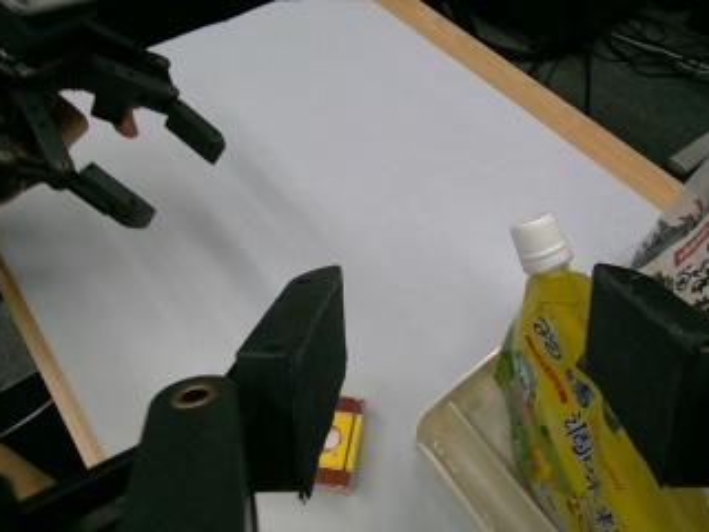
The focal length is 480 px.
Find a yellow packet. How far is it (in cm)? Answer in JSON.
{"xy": [592, 488], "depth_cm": 21.7}
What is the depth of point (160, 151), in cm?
47.8
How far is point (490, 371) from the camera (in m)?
0.349
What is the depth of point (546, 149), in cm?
52.3
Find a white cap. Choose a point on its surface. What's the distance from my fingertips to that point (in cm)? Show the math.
Where the fingertips would meet: pixel (463, 294), depth ~ 11.2 cm
White cap: pixel (543, 251), depth ~ 19.5 cm
Ahead = object depth - fingertip depth = 19.5 - 11.2 = 8.3 cm
Right of the fingertips ~ 3.9 cm
Down from the fingertips ~ -1.2 cm
Distance = sqrt(ahead**2 + right**2 + down**2) = sqrt(8.3**2 + 3.9**2 + (-1.2)**2) = 9.2 cm
